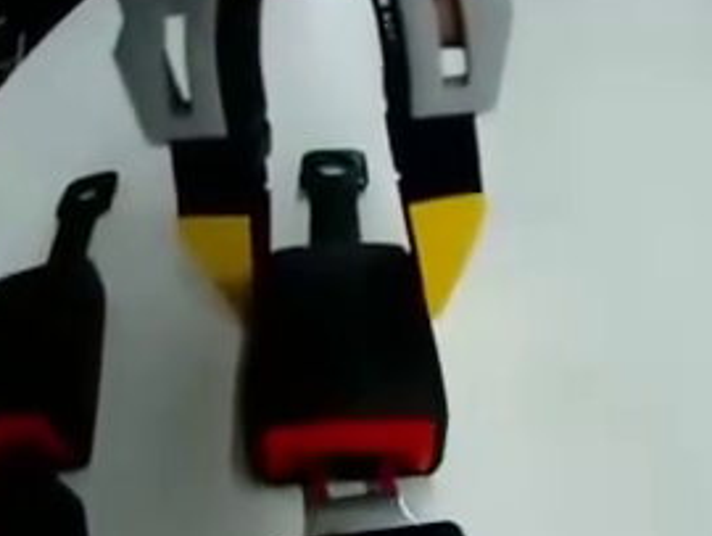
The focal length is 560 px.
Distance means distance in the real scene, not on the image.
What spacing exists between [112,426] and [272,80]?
0.235 meters

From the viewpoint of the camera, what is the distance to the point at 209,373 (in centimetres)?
17.1

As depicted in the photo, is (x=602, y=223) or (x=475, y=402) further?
(x=602, y=223)

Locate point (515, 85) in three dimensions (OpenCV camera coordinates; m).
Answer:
(0.096, -0.117, 0.326)

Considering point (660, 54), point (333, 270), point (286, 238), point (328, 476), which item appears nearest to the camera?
point (328, 476)

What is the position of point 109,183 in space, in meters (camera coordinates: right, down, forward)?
(-0.112, -0.044, 0.240)

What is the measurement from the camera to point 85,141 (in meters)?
0.287

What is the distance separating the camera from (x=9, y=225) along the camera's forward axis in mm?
238

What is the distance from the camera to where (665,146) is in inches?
11.37

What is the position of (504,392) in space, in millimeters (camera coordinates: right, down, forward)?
(46, 37, 166)

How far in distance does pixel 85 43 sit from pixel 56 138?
18.5cm

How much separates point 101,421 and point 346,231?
0.359ft

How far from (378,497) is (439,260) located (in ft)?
0.221

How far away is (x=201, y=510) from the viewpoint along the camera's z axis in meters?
0.138

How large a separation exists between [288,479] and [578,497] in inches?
3.26

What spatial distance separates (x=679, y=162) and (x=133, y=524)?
314 millimetres

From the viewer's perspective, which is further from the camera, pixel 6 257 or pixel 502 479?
pixel 6 257

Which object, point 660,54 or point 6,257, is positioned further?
point 660,54

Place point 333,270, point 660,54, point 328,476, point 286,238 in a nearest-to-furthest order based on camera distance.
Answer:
point 328,476 → point 333,270 → point 286,238 → point 660,54

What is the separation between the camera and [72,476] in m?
0.144

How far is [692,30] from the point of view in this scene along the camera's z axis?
0.510 m

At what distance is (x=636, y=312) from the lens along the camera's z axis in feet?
0.630

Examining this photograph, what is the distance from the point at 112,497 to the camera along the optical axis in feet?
0.460
